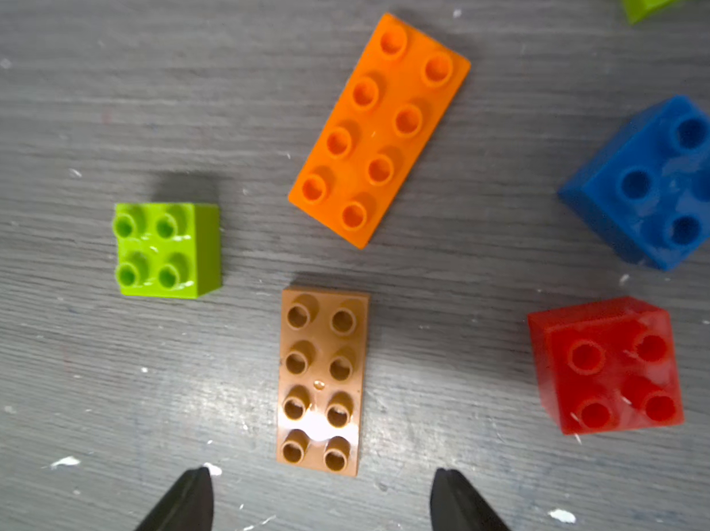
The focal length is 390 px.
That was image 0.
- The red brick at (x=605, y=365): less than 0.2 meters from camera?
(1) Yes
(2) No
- 1
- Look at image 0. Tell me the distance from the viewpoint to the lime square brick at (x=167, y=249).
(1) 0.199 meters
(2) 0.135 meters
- 2
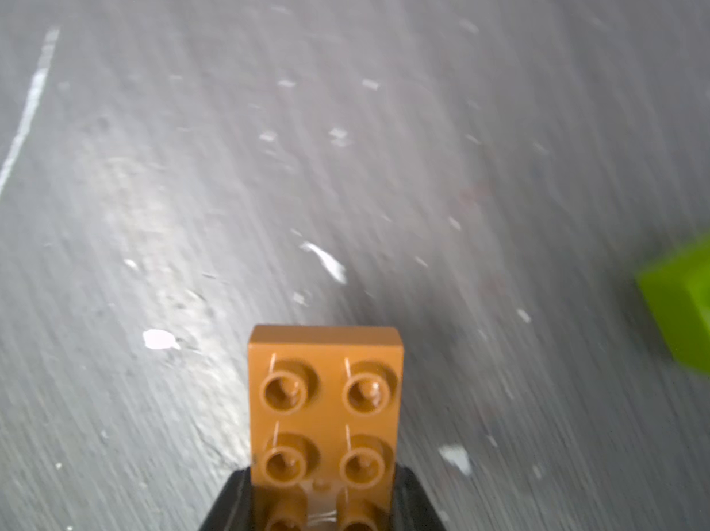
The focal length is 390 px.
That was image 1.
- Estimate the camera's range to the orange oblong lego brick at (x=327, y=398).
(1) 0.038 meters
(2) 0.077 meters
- 2
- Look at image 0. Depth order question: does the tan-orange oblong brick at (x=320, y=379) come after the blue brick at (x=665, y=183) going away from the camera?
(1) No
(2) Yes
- 2
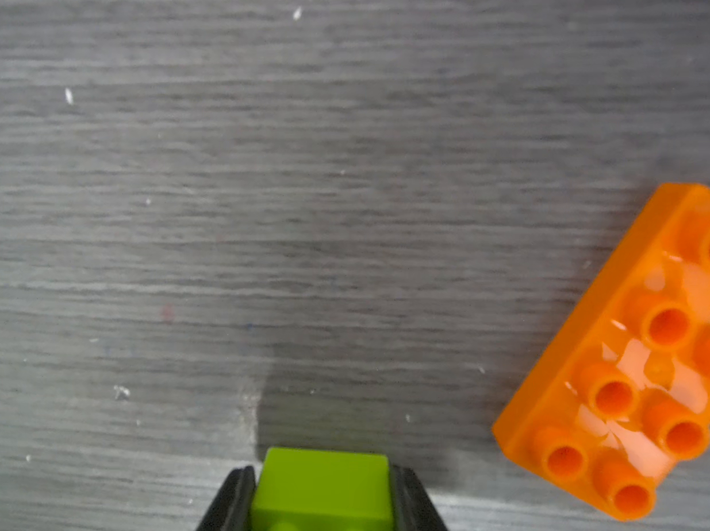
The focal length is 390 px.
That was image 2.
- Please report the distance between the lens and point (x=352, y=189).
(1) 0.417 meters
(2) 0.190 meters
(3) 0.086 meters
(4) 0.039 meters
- 3
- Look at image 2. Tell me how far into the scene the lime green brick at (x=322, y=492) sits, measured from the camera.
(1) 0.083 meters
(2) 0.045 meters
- 1
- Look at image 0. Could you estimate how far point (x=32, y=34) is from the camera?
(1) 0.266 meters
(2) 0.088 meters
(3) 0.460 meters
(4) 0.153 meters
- 4
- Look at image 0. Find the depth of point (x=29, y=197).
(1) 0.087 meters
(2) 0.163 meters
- 2
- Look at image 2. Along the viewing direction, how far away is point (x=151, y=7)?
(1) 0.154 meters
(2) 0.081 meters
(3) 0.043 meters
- 2
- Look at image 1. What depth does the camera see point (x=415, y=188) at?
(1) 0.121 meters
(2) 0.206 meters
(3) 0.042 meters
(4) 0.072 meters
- 1
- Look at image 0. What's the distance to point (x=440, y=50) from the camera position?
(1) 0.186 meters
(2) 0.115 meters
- 2
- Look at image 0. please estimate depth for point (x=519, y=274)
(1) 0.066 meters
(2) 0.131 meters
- 2
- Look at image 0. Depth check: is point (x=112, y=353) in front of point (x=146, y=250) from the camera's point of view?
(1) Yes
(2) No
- 2
